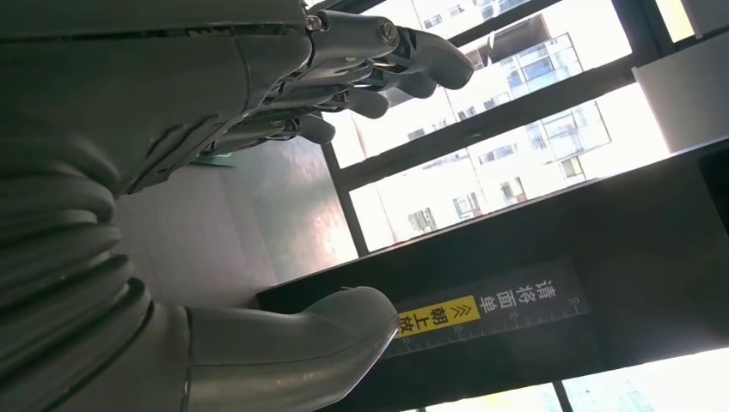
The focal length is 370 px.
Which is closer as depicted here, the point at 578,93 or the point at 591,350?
the point at 591,350

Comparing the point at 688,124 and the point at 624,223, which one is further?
the point at 688,124

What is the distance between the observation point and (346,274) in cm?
33.3

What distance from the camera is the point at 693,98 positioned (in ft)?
5.897

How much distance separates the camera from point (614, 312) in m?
0.267

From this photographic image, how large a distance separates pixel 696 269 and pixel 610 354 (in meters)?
0.083

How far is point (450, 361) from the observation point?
30.4 cm

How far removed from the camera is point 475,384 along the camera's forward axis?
0.298 metres

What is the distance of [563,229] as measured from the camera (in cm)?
27.7

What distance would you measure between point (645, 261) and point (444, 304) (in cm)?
14.8

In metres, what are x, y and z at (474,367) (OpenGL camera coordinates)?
(0.087, -0.129, -0.298)

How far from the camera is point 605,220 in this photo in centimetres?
26.9

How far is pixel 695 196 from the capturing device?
25.2 centimetres

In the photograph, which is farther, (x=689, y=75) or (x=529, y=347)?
(x=689, y=75)

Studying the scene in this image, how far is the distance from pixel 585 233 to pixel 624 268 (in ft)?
0.115

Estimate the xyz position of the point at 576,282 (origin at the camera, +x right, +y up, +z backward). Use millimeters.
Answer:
(156, -55, -275)

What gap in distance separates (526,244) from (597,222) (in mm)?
52

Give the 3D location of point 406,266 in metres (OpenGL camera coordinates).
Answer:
(0.033, -0.049, -0.314)

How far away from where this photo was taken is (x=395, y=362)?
0.318m

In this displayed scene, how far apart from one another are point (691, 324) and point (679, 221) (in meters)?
0.071

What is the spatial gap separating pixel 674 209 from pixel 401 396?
253 mm
